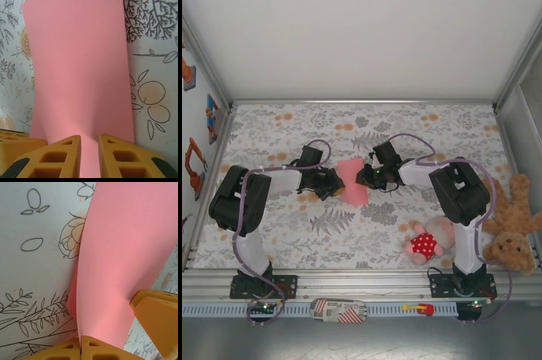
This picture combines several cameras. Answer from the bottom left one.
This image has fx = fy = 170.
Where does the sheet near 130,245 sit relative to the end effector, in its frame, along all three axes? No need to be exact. The sheet near 130,245 is 3cm right, 5cm up and 3cm forward.
